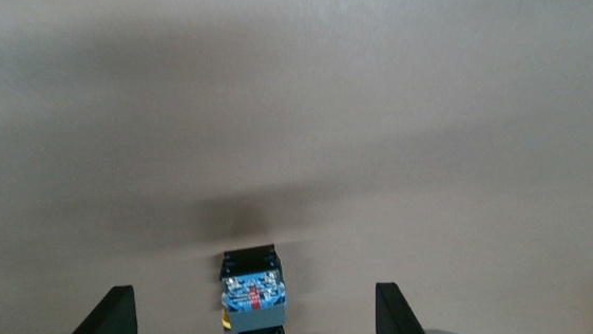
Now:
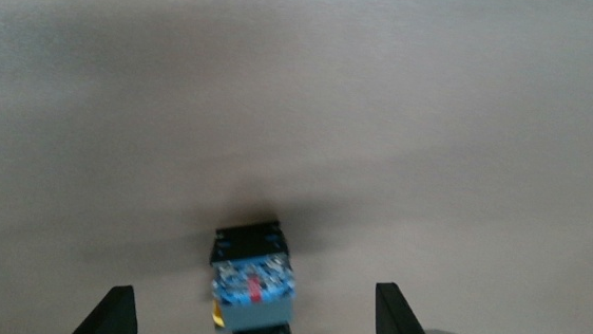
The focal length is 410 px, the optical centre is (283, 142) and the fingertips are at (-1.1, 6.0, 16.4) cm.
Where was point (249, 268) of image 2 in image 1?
[250, 281]
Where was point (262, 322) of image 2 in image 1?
[261, 325]
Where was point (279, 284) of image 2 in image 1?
[273, 294]
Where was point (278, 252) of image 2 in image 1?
[272, 269]
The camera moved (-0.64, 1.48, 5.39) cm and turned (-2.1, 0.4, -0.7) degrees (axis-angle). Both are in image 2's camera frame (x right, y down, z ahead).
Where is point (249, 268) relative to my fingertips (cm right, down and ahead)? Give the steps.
Match in image 1: (250, 281)
Lens distortion: small
Without the rotation = (250, 281) rotated by (2.1, -0.4, 0.7) degrees = (246, 264)
Disparity in y = 264 - 268 = -4 px, too small to triangulate
Depth by eye: about 17.6 cm
Right of the camera = (x - centre x) * depth / focal length = (249 - 283) * 17.6 / 410 = -1.5 cm
Down from the camera = (y - centre y) * depth / focal length = (268 - 142) * 17.6 / 410 = 5.4 cm
Offset = (right, down, depth) - fingertips = (-1.5, 5.4, 17.6) - (-1.1, 6.0, 16.4) = (-0.4, -0.6, 1.2) cm
Between the fingers? maybe
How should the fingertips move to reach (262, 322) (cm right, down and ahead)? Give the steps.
Match in image 1: (261, 325)
Lens distortion: small
Without the rotation = (261, 325) rotated by (2.1, -0.4, 0.7) degrees = (256, 307)
Disparity in y = 307 - 322 = -15 px
Pixels from centre = 307 - 142 = 165 px
Depth = (focal length * move down - pixels from centre * move ahead) / disparity = (410 * 1.48 - 165 * 5.39) / (-15) = (606.8 - 889.35) / (-15) = -282.55 / (-15) = 18.8 cm
Right of the camera = (x - centre x) * depth / focal length = (262 - 283) * 18.8 / 410 = -1.0 cm
Down from the camera = (y - centre y) * depth / focal length = (322 - 142) * 18.8 / 410 = 8.3 cm
Offset = (right, down, depth) - fingertips = (-1.0, 8.3, 18.8) - (-1.1, 6.0, 16.4) = (0.1, 2.3, 2.4) cm
Between the fingers? no
